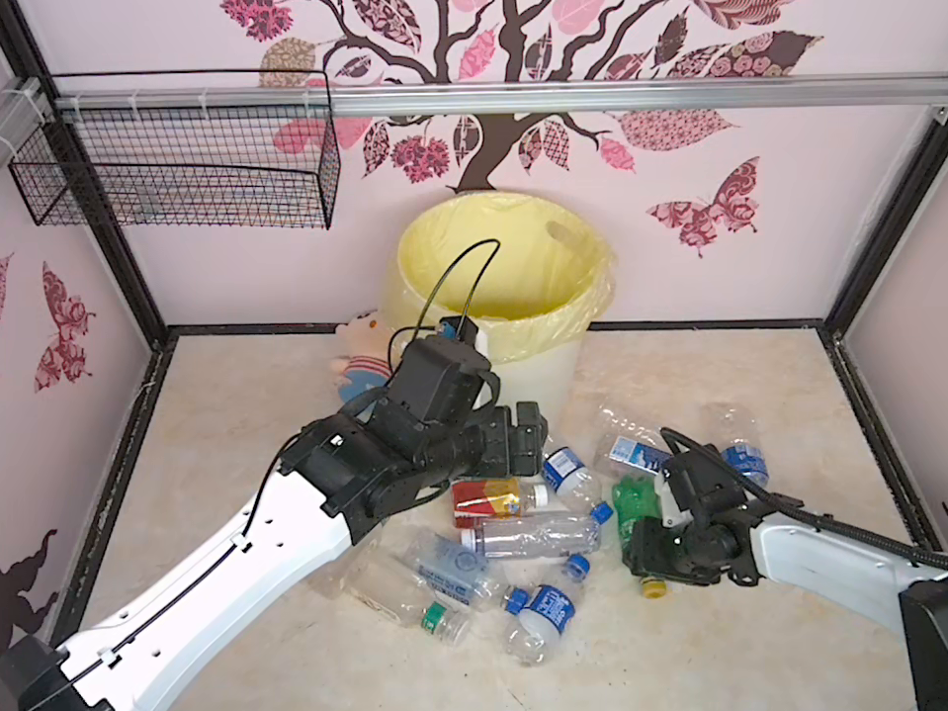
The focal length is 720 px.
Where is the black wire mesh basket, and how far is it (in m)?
(254, 164), 0.810 m
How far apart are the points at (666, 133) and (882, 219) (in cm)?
38.3
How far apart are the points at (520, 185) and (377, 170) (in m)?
0.21
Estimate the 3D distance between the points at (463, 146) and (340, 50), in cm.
21.2
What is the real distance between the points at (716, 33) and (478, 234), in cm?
39.3
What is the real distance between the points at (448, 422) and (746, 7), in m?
0.70
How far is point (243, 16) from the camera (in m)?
0.88
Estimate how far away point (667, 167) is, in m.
1.07
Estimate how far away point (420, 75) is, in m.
0.94
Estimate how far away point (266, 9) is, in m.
0.87
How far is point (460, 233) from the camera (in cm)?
101.5
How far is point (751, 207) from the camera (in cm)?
113.0
